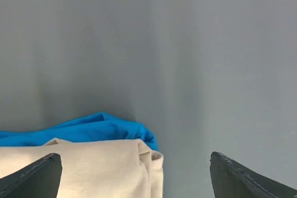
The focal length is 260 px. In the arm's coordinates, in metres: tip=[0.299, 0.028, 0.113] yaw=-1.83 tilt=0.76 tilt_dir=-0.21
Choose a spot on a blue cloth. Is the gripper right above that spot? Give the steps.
Blue cloth: pixel (76, 130)
Going straight down, the gripper lands at: (138, 143)
Offset right in the image ≈ -0.055 m
Offset up in the image ≈ 0.008 m
Image right, in the arm's axes = (cos(yaw), sin(yaw)) = (cos(-1.83), sin(-1.83)) = (-0.256, -0.967)
Image up, in the arm's axes = (-sin(yaw), cos(yaw)) = (0.967, -0.256)
Move = offset right * image right + offset up * image up = -0.055 * (-0.256, -0.967) + 0.008 * (0.967, -0.256) = (0.022, 0.051) m
New position = tip + move = (0.299, 0.028) + (0.022, 0.051) = (0.321, 0.079) m
Length of the move = sqrt(0.022^2 + 0.051^2) = 0.056 m
Lined up (within 0.02 m)? 0.056 >= 0.02, so no
